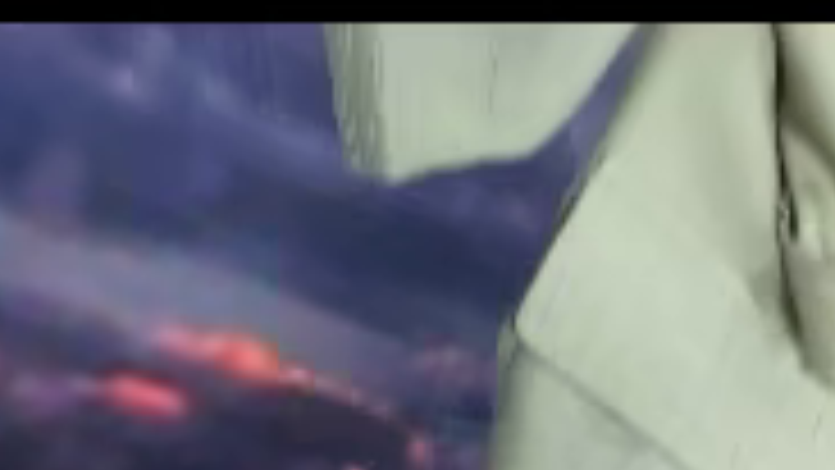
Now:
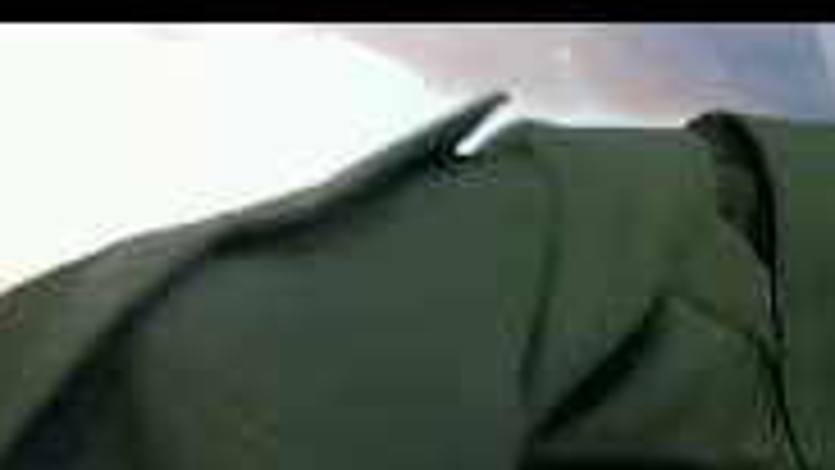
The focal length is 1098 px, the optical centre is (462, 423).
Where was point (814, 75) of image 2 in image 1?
out of view
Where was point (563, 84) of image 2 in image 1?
out of view
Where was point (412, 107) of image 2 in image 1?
out of view
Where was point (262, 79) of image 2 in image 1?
out of view
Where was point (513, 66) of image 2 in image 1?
out of view
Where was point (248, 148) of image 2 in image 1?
out of view
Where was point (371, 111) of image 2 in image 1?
out of view
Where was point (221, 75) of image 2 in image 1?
out of view
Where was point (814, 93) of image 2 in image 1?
out of view
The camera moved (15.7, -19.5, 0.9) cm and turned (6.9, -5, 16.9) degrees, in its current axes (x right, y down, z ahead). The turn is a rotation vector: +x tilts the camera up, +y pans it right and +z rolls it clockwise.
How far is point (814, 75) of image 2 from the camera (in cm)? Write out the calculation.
In image 1: out of view, so can't triangulate
Depth ≈ 36.5 cm
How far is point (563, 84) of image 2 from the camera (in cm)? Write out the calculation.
In image 1: out of view, so can't triangulate
Depth ≈ 31.5 cm
